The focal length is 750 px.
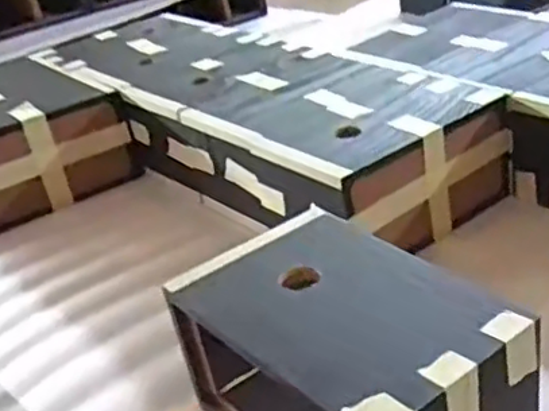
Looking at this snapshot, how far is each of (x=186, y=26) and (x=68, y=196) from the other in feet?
1.106

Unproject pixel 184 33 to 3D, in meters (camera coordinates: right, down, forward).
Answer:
(-0.124, -0.244, 1.130)

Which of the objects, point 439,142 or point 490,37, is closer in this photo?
point 439,142

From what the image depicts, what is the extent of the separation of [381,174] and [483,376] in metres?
0.275

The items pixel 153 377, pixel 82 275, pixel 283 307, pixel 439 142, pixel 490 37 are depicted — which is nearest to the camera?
pixel 283 307

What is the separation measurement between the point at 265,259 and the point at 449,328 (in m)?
0.152

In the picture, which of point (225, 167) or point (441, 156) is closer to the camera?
point (441, 156)

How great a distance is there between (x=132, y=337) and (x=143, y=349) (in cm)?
2.5

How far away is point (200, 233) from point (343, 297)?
38.9cm

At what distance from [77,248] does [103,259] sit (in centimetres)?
4.9

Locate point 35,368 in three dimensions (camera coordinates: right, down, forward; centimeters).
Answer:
(-19.7, 13.8, 66.2)

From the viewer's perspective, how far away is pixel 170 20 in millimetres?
1165

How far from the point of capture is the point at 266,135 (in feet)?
2.458

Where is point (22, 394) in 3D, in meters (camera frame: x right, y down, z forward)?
(-0.200, 0.153, 0.636)

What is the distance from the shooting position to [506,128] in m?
0.729

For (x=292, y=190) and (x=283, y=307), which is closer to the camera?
(x=283, y=307)

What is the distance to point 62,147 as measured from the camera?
91.1 cm

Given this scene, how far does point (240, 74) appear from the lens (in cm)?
89.6

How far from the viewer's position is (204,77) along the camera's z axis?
92.6 cm

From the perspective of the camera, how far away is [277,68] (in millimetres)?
905

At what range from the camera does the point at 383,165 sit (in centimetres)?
64.3

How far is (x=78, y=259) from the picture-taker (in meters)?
0.816

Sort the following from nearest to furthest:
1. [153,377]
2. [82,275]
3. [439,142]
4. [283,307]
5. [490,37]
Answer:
[283,307] < [153,377] < [439,142] < [82,275] < [490,37]
